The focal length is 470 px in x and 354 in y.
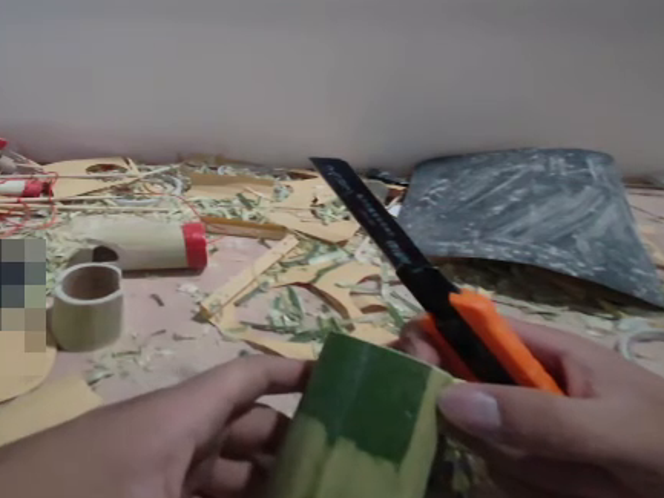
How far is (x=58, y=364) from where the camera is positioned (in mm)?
296

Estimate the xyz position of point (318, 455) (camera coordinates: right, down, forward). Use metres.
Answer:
(-0.009, 0.087, 0.200)

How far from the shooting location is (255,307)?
37.2 cm

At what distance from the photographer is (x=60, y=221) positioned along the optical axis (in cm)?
42.2

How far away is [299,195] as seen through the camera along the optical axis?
0.506m

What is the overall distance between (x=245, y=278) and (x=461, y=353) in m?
0.181

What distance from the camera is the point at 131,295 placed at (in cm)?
36.1

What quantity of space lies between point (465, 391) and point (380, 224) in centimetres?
8.1

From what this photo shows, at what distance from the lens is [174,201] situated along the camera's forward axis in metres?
0.479

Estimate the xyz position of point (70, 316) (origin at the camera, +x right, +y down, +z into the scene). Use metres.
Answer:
(-0.158, 0.059, 0.292)

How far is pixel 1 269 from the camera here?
340 mm

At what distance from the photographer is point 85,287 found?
0.321 m

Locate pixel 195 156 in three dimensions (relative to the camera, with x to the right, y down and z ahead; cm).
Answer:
(-15.8, -13.9, 55.5)

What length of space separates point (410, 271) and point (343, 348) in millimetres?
53

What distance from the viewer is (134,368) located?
1.008ft
